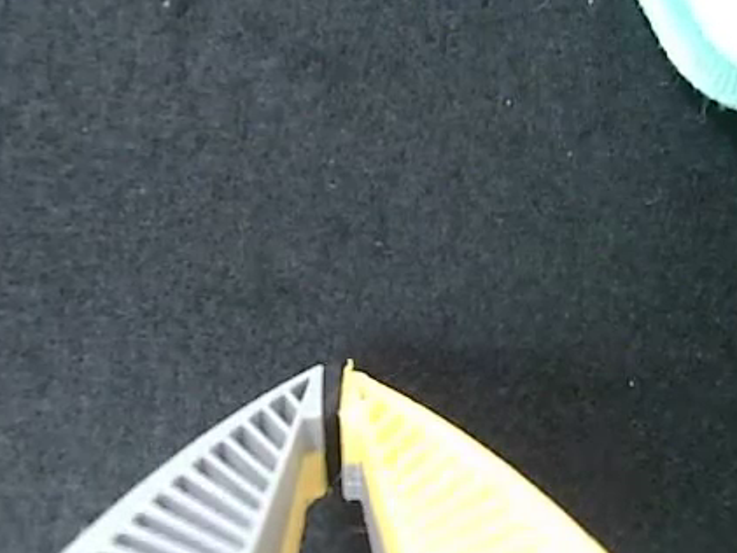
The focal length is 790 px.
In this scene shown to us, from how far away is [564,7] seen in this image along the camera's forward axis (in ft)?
0.546

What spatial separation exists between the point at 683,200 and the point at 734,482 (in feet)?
0.188

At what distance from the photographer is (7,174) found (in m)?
0.164

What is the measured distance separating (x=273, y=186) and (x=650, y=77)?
0.268ft

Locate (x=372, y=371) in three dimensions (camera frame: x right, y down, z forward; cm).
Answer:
(0.1, 1.9, 16.1)

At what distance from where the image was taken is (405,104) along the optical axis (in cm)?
16.5

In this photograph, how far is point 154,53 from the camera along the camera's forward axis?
0.545 feet

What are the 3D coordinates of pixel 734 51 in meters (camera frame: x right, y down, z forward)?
(0.059, -0.036, 0.128)

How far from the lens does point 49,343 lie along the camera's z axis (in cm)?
16.2

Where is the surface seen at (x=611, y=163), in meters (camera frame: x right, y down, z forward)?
(0.050, -0.023, 0.164)

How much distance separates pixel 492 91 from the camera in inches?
6.52

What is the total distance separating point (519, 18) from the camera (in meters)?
0.167

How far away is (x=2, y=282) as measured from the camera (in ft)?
0.534

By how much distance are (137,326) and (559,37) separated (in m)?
0.106

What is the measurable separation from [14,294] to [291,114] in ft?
0.220

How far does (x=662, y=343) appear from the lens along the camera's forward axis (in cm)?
16.1
